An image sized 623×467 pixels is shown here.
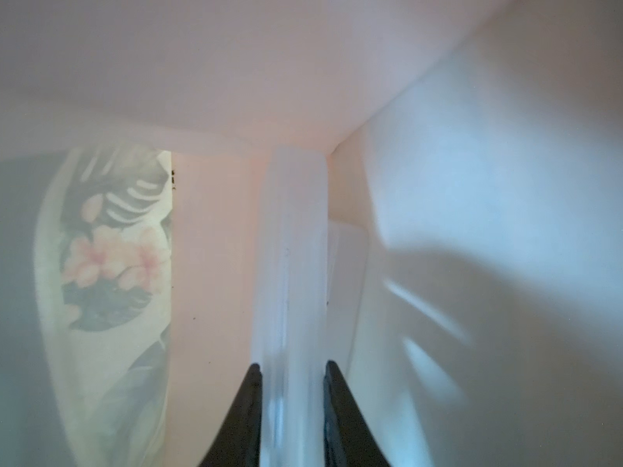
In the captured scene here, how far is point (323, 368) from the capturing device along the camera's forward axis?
3.43 inches

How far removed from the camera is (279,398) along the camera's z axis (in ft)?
0.270

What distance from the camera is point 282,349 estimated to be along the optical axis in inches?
3.30

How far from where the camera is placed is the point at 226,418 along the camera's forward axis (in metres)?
0.070

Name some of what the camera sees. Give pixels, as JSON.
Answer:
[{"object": "translucent white pencil case", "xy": [292, 263]}]

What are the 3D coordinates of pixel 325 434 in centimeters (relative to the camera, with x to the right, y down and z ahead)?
(0.4, 5.9, 8.4)

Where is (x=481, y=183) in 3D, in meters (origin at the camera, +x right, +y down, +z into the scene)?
(0.041, -0.011, 0.066)

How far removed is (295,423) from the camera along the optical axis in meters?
0.082

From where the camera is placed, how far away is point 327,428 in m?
0.085

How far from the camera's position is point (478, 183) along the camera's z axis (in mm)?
66

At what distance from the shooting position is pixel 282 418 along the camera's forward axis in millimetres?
81
